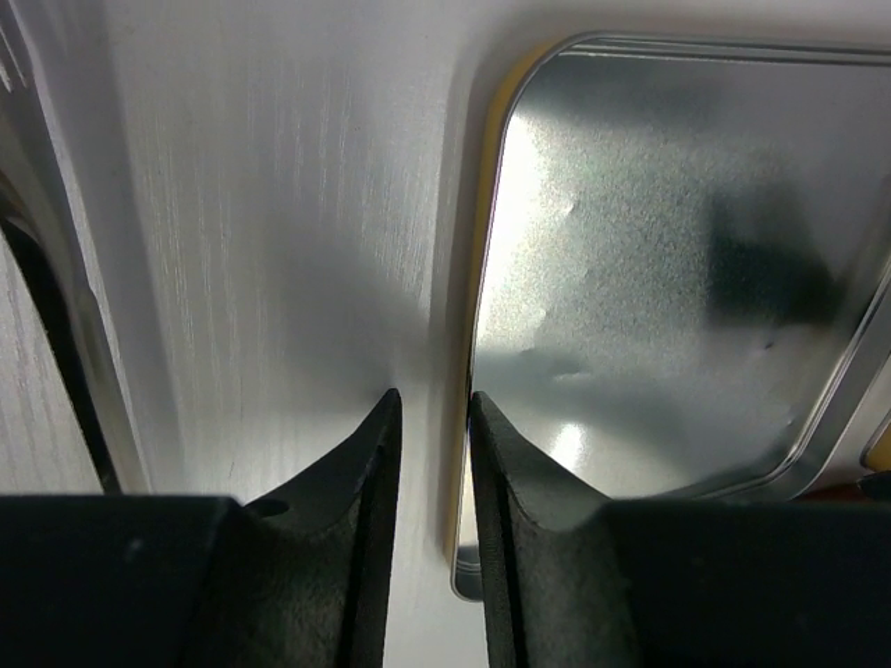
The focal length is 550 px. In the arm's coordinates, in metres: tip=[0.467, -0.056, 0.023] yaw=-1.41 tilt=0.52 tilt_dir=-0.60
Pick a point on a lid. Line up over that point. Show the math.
Lid: pixel (668, 279)
Spot straight below the gripper: (426, 392)
Offset right in the image ≈ 0.078 m
Offset up in the image ≈ 0.023 m
Image right, in the arm's axes = (cos(yaw), sin(yaw)) = (cos(-1.41), sin(-1.41)) = (0.160, -0.987)
Image up, in the arm's axes = (-sin(yaw), cos(yaw)) = (0.987, 0.160)
Move = offset right × image right + offset up × image up = 0.078 × (0.160, -0.987) + 0.023 × (0.987, 0.160) = (0.035, -0.073) m
Goal = tip + move = (0.467, -0.056) + (0.035, -0.073) = (0.502, -0.129) m
Length of the move = √(0.035² + (-0.073)²) = 0.081 m
Lined up already (within 0.02 m)? 0.081 ≥ 0.02, so no
